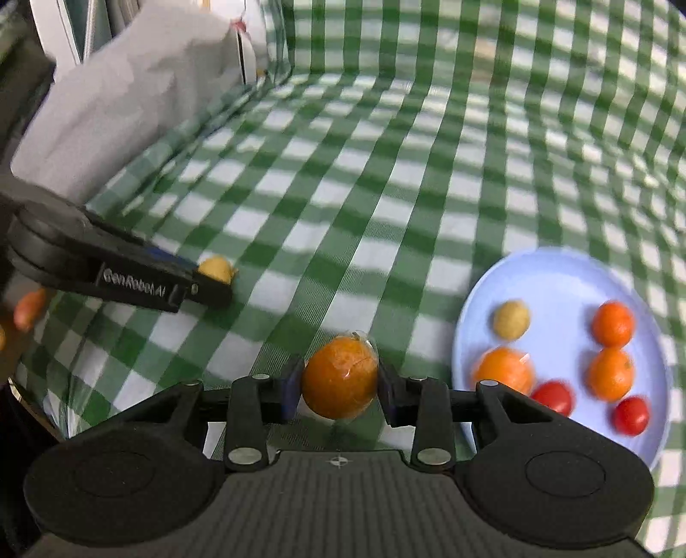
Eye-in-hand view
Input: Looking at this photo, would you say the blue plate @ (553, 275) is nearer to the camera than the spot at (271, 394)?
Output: no
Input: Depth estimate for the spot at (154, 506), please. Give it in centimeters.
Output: 3.7
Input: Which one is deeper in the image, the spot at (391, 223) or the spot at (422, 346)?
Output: spot at (391, 223)
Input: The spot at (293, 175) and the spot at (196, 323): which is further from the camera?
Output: spot at (293, 175)
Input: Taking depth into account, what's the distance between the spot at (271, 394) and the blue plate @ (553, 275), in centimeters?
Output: 23.9
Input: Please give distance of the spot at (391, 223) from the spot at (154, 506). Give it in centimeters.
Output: 27.0
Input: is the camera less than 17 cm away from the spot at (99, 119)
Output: no
